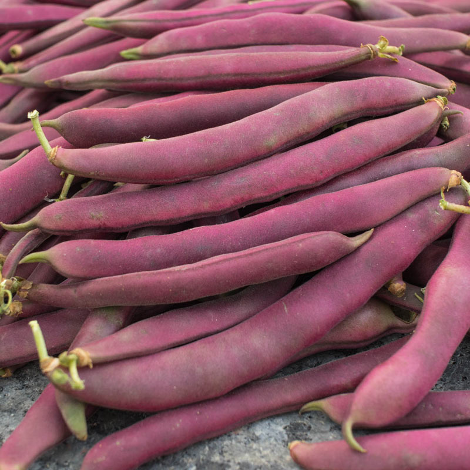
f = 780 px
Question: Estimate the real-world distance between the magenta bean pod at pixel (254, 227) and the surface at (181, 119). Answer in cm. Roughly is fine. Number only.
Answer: 5

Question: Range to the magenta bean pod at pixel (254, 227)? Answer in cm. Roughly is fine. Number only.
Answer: 24

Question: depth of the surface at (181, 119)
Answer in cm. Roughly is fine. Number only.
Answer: 26

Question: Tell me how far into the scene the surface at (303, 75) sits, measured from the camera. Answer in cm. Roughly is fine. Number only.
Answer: 27

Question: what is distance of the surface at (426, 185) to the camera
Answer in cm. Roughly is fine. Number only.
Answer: 24

